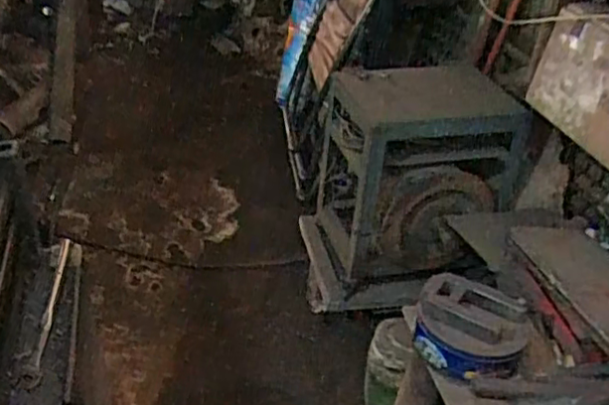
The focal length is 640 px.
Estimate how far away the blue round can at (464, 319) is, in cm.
111.1
